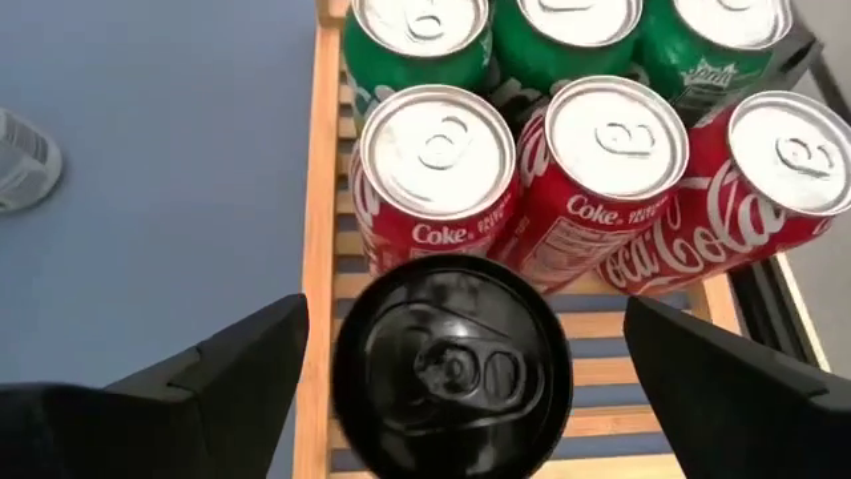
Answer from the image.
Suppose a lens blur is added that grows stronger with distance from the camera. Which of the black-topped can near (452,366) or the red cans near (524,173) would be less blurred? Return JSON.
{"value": "the black-topped can"}
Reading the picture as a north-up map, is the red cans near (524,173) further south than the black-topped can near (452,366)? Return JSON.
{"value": "no"}
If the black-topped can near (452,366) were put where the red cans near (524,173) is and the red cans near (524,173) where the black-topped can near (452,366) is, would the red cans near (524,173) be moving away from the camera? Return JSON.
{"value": "no"}
